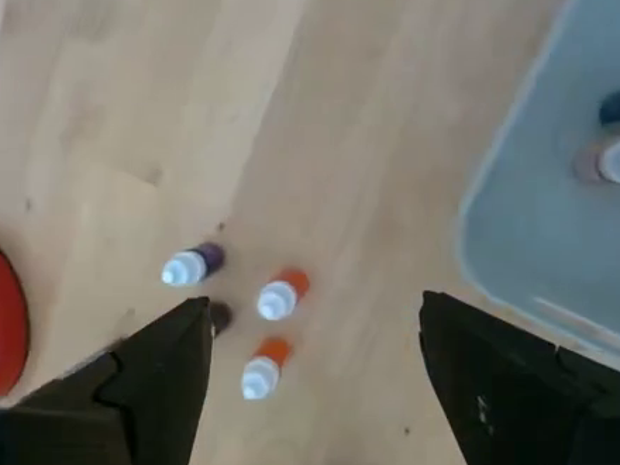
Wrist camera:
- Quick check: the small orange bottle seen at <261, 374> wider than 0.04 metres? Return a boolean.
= false
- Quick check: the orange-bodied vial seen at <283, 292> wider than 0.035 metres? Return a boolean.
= false
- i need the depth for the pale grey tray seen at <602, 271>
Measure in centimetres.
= 21.2
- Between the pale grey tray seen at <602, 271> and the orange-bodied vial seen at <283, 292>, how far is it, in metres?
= 0.150
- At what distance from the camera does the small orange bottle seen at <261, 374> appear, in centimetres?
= 23.0
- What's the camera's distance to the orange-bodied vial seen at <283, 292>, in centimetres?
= 22.8
